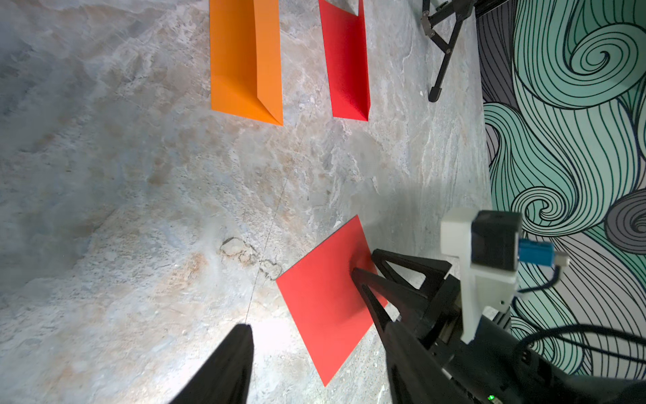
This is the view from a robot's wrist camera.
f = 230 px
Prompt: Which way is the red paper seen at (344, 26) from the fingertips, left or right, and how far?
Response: right: 3.0 cm

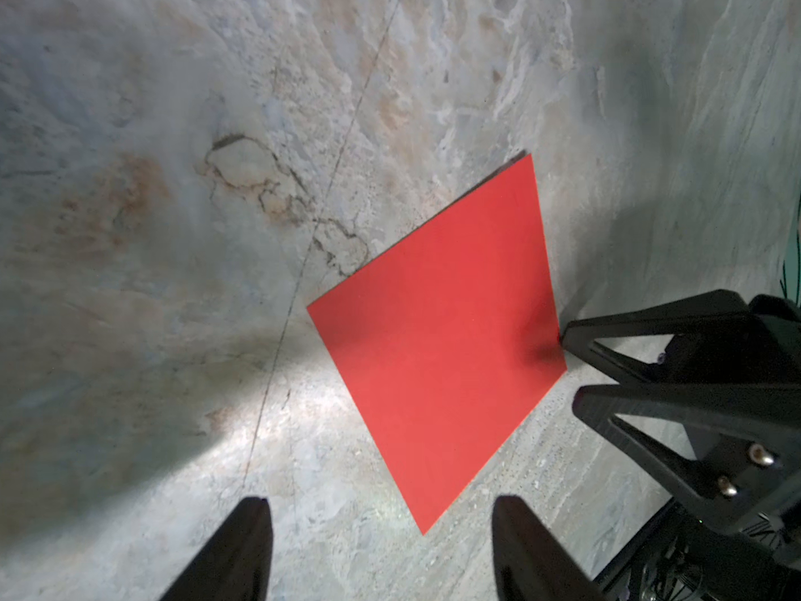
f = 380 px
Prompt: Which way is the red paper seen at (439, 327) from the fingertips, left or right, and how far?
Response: right: 2.4 cm

